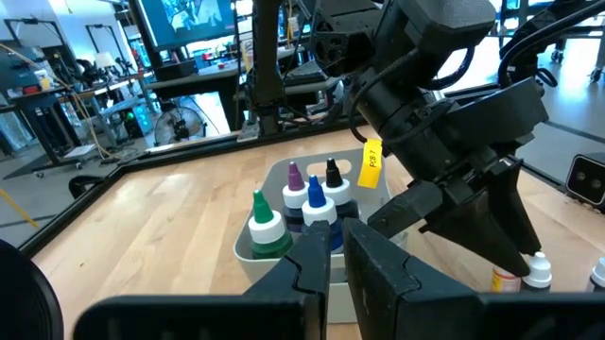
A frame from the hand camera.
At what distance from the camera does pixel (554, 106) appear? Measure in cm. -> 285.0
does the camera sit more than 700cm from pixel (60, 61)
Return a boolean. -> False
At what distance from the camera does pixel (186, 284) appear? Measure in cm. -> 34.2
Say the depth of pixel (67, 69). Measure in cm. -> 375.8
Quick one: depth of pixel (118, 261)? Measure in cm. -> 40.7
